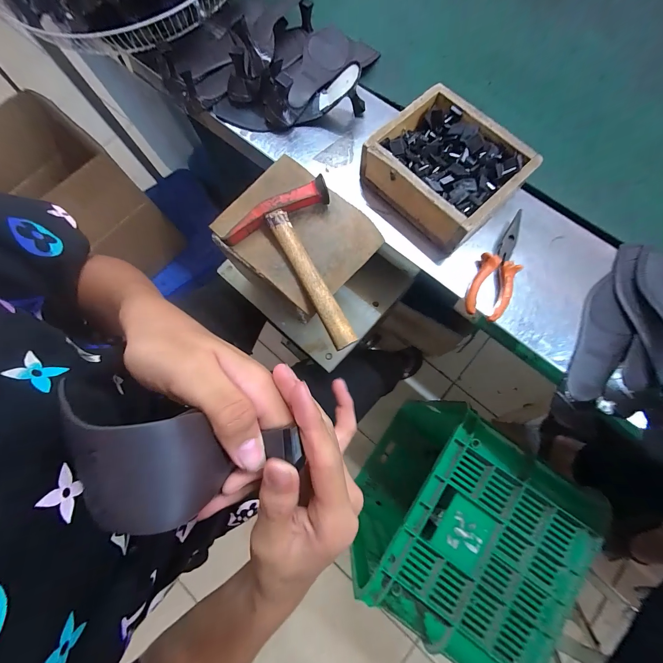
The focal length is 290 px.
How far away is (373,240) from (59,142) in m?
0.833

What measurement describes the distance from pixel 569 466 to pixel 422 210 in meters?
0.831

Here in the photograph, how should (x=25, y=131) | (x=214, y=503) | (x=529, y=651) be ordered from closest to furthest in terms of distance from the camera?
(x=214, y=503)
(x=529, y=651)
(x=25, y=131)

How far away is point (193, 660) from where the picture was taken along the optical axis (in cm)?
23.5

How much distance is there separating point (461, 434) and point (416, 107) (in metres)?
0.544

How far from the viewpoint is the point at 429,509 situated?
0.533 m

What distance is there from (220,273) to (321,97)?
327 mm

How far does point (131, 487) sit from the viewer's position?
12.3 cm

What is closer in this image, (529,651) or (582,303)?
(582,303)

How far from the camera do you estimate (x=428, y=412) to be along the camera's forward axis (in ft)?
3.598

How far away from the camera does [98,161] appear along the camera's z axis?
61.7 centimetres

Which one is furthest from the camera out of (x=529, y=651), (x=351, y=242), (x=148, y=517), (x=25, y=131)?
(x=25, y=131)

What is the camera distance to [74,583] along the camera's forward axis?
0.548 feet

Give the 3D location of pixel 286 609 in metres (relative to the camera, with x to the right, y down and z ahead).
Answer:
(-0.030, 0.186, 0.195)

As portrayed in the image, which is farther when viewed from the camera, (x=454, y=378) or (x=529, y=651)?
(x=454, y=378)

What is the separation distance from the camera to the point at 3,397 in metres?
0.166

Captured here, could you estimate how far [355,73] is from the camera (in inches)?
16.15

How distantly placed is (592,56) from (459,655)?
1043mm

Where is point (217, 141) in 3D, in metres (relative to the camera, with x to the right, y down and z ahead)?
(-0.385, -0.643, 0.985)

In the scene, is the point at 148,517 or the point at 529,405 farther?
the point at 529,405

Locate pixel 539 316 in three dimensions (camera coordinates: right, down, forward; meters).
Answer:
(0.277, -0.020, 0.388)

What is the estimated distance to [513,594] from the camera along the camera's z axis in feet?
1.659

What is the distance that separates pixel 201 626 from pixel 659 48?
1005 mm
